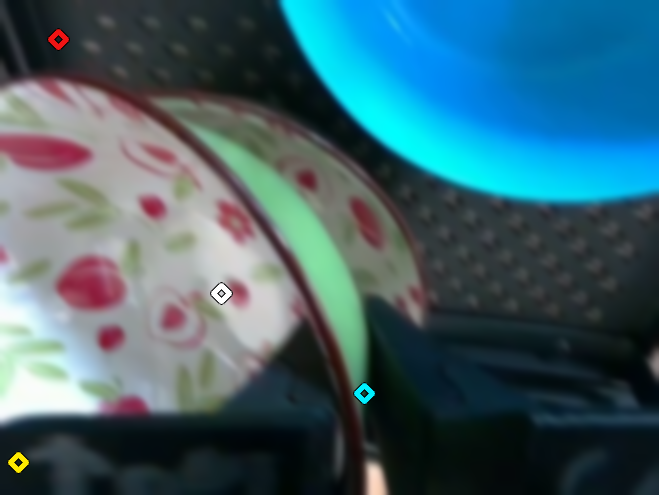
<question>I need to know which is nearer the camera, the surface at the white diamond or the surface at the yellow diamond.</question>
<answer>the surface at the yellow diamond</answer>
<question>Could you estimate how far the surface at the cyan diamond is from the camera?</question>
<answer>8.2 cm</answer>
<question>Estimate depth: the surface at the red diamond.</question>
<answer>15.0 cm</answer>
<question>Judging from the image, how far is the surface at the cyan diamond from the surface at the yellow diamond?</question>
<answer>5.9 cm</answer>
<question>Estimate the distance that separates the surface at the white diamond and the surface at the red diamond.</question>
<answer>10.7 cm</answer>
